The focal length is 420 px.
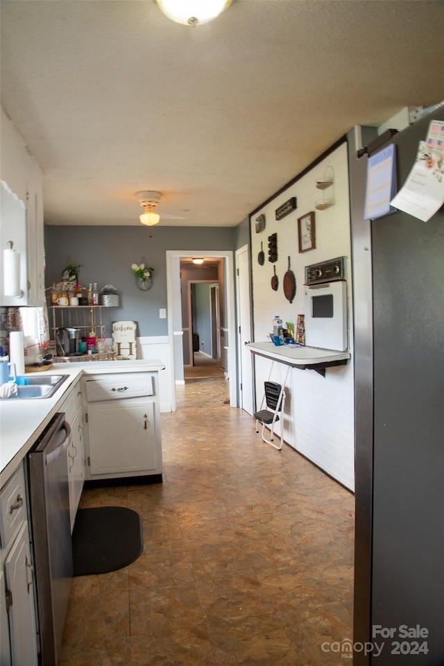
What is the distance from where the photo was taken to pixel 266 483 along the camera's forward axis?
3.08m

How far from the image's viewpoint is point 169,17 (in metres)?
1.54

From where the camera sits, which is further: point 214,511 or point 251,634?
point 214,511

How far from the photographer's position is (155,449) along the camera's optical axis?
310cm

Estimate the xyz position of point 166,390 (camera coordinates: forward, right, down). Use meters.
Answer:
(5.39, -0.71, 0.75)

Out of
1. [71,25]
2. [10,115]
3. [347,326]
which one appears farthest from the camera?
[347,326]

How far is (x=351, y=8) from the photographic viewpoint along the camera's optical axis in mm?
1573

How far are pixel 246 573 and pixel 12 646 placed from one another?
3.91ft

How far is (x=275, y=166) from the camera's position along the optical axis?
3.29 metres

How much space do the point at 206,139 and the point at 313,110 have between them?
0.72m

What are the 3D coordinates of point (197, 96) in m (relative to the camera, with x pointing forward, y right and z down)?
(2.18, -0.13, -1.23)

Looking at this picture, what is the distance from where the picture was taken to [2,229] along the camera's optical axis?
2.24 metres

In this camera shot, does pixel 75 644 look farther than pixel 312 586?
No

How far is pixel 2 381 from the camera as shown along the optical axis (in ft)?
8.02

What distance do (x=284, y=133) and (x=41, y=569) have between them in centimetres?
263

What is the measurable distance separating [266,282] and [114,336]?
2106 mm

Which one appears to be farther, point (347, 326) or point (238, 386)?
point (238, 386)

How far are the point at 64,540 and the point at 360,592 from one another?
119 centimetres

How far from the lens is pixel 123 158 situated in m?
3.01

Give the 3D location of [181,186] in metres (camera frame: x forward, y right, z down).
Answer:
(3.75, -0.36, -1.31)

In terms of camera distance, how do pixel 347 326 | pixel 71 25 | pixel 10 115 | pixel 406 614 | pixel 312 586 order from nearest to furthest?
1. pixel 406 614
2. pixel 71 25
3. pixel 312 586
4. pixel 10 115
5. pixel 347 326

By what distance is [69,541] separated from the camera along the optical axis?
1895 mm

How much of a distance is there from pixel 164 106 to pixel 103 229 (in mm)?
3175
